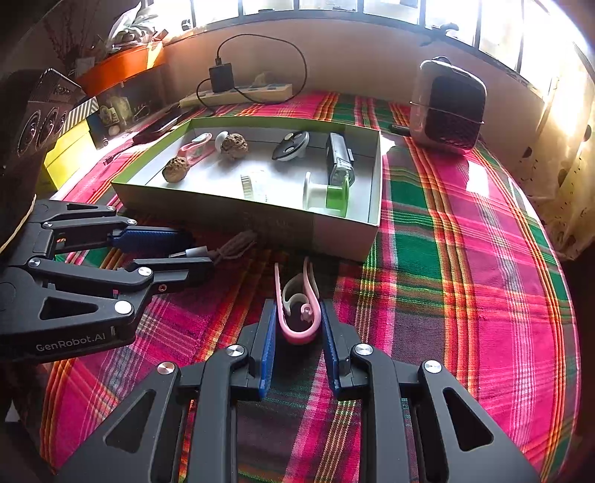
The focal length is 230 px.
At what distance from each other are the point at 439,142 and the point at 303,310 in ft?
0.984

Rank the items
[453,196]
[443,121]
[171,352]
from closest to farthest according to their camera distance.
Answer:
1. [171,352]
2. [453,196]
3. [443,121]

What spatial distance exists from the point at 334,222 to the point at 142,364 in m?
0.147

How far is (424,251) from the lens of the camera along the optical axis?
153 mm

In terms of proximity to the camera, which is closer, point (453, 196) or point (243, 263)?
point (243, 263)

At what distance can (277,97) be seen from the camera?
374 millimetres

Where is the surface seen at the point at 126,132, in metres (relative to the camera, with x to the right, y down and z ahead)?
(-0.412, -0.284, 0.387)

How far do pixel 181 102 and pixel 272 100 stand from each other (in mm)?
226

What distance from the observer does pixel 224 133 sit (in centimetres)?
22.6

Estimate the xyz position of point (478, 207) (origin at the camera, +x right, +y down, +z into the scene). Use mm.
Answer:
(201, -46, 189)

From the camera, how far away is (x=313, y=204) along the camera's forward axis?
0.513 feet

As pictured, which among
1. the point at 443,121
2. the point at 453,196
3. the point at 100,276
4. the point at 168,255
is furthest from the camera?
the point at 443,121

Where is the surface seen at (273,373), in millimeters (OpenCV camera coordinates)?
(-12, 65, 107)

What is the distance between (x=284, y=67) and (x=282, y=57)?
27mm

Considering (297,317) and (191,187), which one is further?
(191,187)

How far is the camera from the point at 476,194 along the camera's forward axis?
20.2cm

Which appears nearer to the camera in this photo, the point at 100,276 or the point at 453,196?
the point at 100,276

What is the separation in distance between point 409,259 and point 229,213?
12.9 cm

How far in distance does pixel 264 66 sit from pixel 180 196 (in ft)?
1.590

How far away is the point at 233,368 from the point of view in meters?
0.071

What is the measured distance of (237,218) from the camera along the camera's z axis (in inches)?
5.86

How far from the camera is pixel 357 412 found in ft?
0.302

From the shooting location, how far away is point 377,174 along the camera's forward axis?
17.6cm
